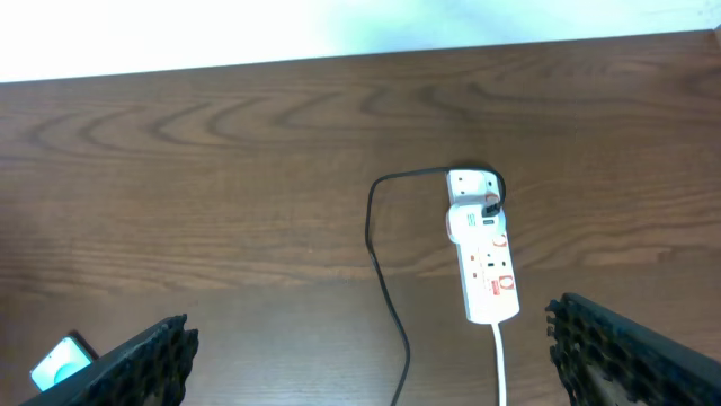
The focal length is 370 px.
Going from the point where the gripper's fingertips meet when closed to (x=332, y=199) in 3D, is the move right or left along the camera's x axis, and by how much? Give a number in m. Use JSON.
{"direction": "left", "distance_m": 0.035}

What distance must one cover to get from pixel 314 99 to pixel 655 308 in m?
0.558

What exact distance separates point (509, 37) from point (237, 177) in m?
0.477

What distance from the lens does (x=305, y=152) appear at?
552 millimetres

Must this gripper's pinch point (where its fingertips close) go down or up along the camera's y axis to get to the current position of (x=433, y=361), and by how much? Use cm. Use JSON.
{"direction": "down", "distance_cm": 17.2}

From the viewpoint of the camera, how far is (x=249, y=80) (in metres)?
0.587

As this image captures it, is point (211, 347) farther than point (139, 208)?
No

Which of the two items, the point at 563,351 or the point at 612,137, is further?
the point at 612,137

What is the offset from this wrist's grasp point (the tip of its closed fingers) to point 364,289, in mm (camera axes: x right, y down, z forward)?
(10, 85, 404)

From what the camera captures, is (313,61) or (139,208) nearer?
(139,208)

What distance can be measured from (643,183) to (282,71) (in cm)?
56.9

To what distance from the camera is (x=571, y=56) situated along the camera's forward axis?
57.7 cm

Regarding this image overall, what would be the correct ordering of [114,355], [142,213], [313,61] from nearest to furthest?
[114,355], [142,213], [313,61]

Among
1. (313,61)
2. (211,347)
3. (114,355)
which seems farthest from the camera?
(313,61)

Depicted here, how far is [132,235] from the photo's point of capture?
532mm

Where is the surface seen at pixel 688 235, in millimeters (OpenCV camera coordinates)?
(459, 47, 501)

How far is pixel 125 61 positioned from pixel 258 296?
0.426 metres

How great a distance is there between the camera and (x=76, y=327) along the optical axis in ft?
1.646

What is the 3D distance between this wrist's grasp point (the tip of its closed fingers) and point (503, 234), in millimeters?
407

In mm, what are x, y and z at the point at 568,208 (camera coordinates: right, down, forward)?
(300, 10, 517)

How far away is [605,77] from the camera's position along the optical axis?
1.858ft

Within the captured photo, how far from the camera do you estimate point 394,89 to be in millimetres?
572

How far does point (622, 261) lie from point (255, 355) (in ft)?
1.684

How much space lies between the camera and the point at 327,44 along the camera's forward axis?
56.2cm

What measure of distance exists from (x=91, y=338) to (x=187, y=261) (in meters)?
0.162

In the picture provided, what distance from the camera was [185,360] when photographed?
9.6 centimetres

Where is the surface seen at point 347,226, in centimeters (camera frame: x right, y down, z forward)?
(-1.4, 3.5, 52.1)
